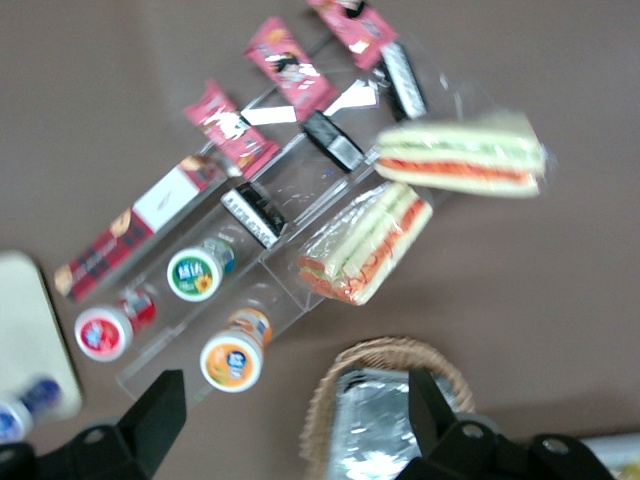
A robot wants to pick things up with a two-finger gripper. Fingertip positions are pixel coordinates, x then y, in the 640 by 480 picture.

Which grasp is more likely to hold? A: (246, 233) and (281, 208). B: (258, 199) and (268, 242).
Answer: A

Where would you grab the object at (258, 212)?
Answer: [[241, 229], [276, 199]]

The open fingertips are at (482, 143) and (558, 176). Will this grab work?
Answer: No

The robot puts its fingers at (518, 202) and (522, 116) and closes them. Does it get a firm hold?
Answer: Yes

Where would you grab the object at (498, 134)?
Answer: [[489, 205], [503, 111]]

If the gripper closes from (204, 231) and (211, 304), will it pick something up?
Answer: Yes

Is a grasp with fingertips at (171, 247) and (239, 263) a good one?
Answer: Yes

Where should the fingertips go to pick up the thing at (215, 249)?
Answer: [[182, 241], [223, 296]]

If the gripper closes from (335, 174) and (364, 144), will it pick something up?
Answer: No

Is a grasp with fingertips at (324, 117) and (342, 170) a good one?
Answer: No

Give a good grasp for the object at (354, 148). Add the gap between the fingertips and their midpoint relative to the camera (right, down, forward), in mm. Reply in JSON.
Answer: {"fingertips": [[317, 161], [348, 126]], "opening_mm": 52, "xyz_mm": [10, -108, 432]}

